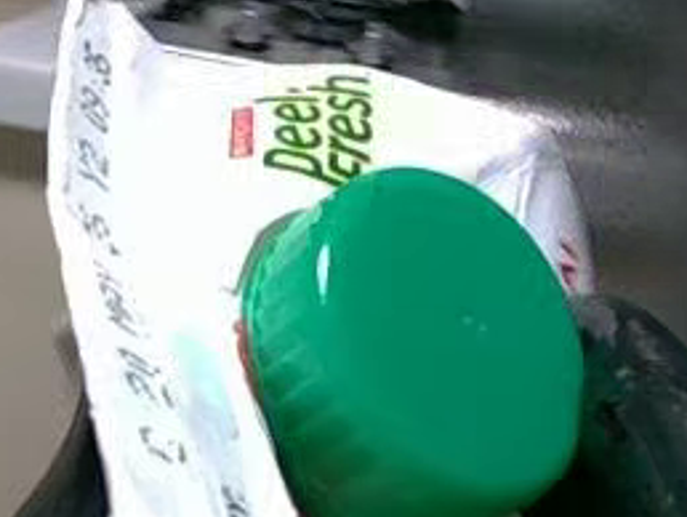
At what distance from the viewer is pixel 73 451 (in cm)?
7.1

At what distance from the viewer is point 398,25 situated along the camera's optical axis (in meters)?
0.85

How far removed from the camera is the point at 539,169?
0.398 feet

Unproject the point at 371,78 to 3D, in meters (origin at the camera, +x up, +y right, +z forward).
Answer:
(0.020, 0.003, 0.118)

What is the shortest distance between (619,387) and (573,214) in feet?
0.15

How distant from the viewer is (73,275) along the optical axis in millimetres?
74

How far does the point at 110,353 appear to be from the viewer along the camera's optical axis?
7.0 centimetres

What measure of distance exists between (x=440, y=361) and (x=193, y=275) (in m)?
0.02

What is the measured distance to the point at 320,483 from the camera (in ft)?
0.25

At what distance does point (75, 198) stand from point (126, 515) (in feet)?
0.10

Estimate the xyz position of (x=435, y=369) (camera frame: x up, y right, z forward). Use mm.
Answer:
(-8, 6, 76)

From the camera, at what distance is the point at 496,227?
0.277 ft

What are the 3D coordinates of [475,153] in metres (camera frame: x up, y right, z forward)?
(0.012, 0.014, 0.119)

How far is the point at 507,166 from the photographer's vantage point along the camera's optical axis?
11.9cm

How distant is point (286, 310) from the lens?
77 mm
